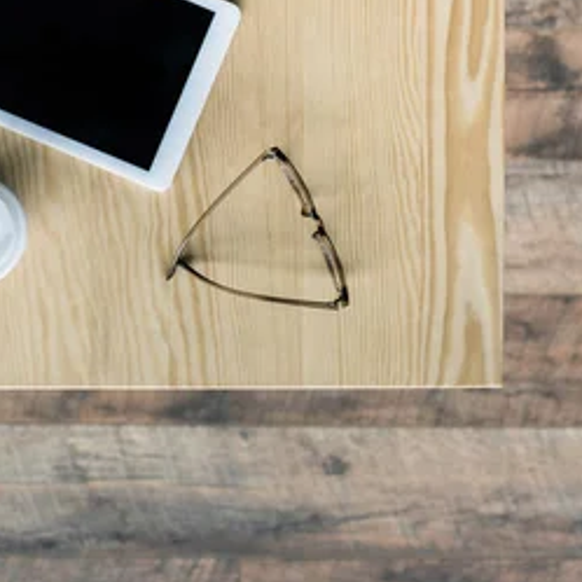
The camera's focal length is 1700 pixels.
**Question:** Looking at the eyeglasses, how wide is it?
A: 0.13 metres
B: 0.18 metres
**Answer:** A

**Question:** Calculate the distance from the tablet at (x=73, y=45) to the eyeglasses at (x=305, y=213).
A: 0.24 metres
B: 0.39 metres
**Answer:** A

